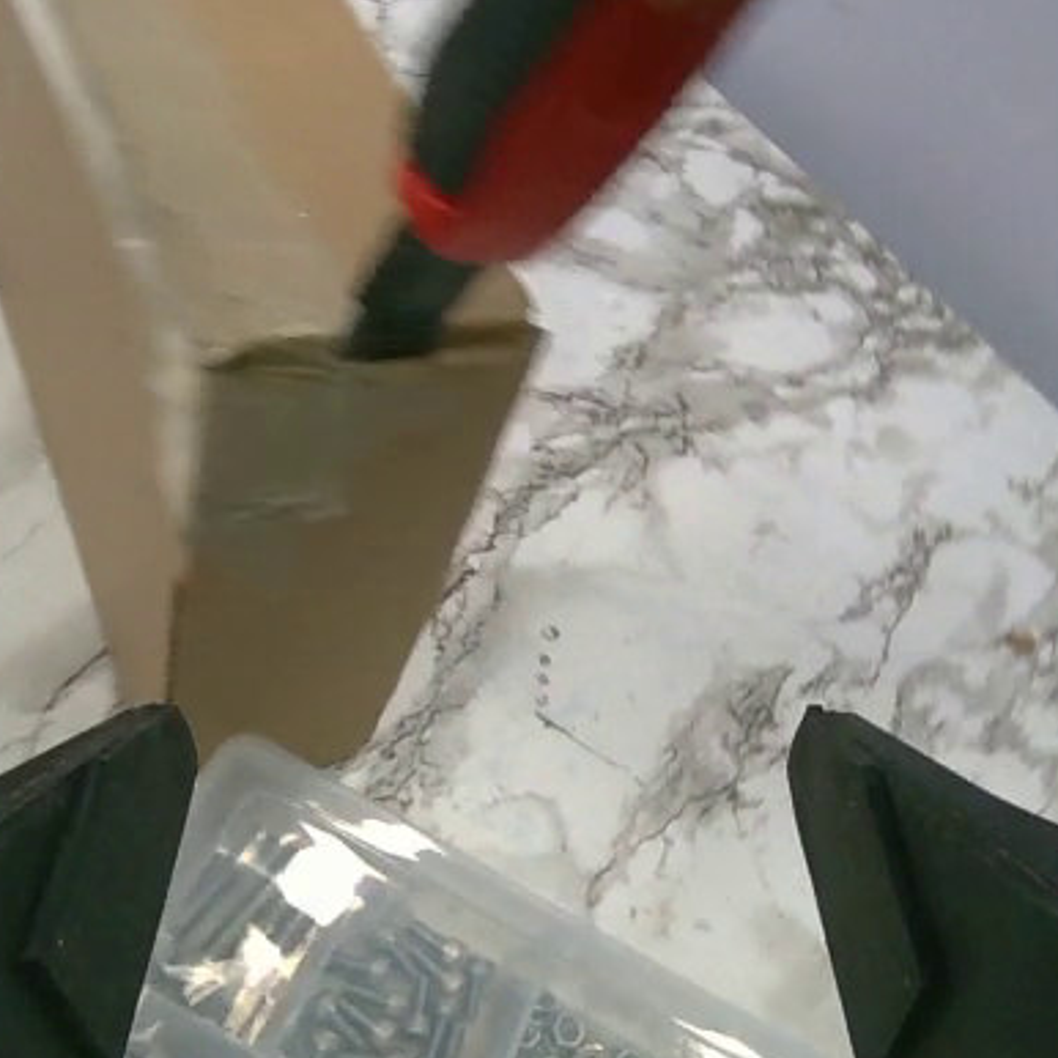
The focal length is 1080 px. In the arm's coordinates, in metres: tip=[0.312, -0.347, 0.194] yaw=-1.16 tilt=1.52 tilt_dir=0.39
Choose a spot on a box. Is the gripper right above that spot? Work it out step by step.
Box: at (179, 108)
Spot straight below the gripper: (287, 1039)
Offset right in the image ≈ -0.064 m
Offset up in the image ≈ 0.104 m
Image right, in the arm's axes = (cos(yaw), sin(yaw)) = (cos(-1.16), sin(-1.16)) = (0.399, -0.917)
Image up, in the arm's axes = (-sin(yaw), cos(yaw)) = (0.917, 0.399)
Move = offset right * image right + offset up * image up = -0.064 * (0.399, -0.917) + 0.104 * (0.917, 0.399) = (0.070, 0.100) m
Target = tip + move = (0.312, -0.347) + (0.070, 0.100) = (0.382, -0.247) m
Distance to move = sqrt(0.070^2 + 0.100^2) = 0.122 m
Lined up (within 0.02 m)? 0.122 >= 0.02, so no
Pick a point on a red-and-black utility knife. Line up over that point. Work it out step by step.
Red-and-black utility knife: at (587, 28)
Spot straight below the gripper: (287, 1039)
Offset right in the image ≈ -0.014 m (as if seen from straight overhead; perspective puts the point's pixel right of the landing spot)
Offset up in the image ≈ 0.050 m
Image right, in the arm's axes = (cos(yaw), sin(yaw)) = (cos(-1.16), sin(-1.16)) = (0.399, -0.917)
Image up, in the arm's axes = (-sin(yaw), cos(yaw)) = (0.917, 0.399)
Move = offset right * image right + offset up * image up = -0.014 * (0.399, -0.917) + 0.050 * (0.917, 0.399) = (0.040, 0.033) m
Target = tip + move = (0.312, -0.347) + (0.040, 0.033) = (0.352, -0.314) m
Distance to move = sqrt(0.040^2 + 0.033^2) = 0.052 m
Already lined up (within 0.02 m)? 0.052 >= 0.02, so no
